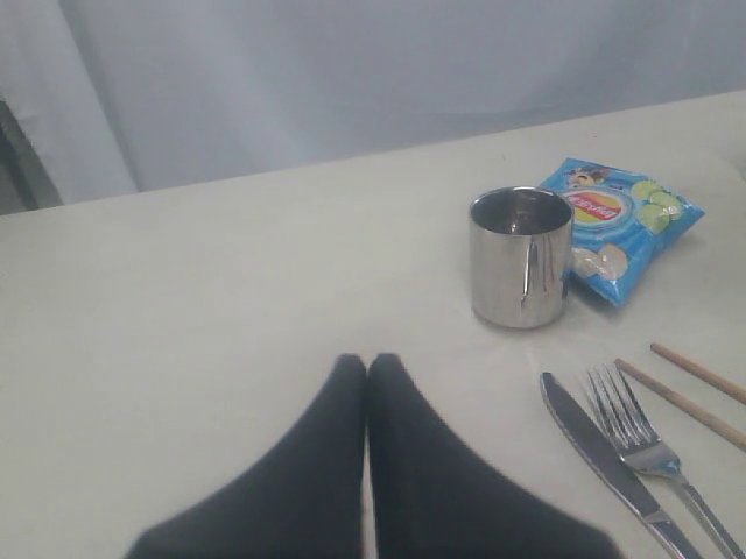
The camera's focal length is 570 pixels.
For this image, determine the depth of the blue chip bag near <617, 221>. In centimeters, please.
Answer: 40.4
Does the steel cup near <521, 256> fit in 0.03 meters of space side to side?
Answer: No.
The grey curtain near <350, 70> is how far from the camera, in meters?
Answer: 0.887
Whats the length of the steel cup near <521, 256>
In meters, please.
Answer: 0.094
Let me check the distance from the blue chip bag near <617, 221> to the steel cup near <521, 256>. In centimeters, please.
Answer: 10.6
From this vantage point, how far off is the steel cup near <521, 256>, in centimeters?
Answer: 34.2
